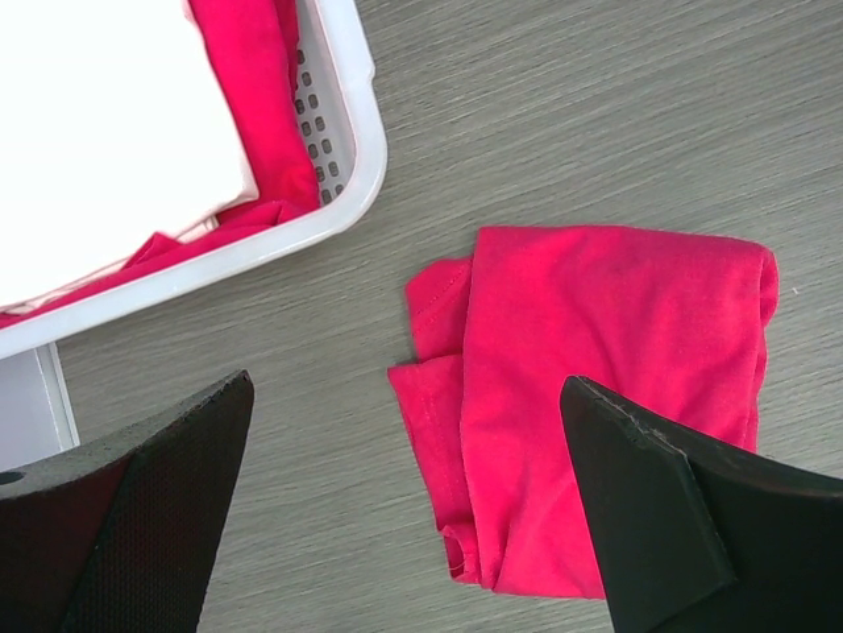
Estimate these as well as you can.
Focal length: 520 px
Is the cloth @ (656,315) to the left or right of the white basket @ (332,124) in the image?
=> right
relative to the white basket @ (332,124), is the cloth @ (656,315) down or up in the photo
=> down
